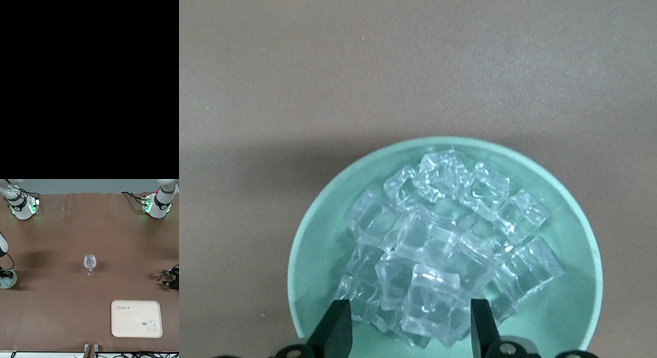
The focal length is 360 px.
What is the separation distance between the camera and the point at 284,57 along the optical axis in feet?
0.643

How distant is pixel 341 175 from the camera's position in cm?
14.9

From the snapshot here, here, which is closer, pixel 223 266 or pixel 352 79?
pixel 352 79

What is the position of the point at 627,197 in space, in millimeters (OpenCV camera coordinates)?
(115, 10, 193)

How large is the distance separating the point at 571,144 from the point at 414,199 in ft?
0.296

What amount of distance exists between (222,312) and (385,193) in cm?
13.7

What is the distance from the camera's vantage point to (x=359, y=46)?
192mm

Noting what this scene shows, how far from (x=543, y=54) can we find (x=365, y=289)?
0.150 m

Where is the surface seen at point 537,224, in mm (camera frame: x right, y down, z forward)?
(57, 22, 169)

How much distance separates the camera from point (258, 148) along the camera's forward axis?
0.205 metres

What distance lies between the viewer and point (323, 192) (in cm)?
15.4

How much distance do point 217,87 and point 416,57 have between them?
0.109m

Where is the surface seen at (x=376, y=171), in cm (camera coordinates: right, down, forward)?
(-1.8, -0.3, 16.0)

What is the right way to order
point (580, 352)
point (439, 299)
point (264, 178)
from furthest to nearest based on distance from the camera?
point (264, 178), point (439, 299), point (580, 352)

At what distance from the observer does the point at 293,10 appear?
0.629 ft

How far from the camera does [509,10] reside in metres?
0.184

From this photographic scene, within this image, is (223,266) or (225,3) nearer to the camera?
(225,3)

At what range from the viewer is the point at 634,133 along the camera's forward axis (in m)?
0.188

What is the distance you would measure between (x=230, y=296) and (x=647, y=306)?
0.247m

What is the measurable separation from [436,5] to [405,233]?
0.117 meters

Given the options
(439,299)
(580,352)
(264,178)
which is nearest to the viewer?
(580,352)

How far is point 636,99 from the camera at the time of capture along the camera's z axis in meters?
0.185

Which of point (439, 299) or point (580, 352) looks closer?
point (580, 352)
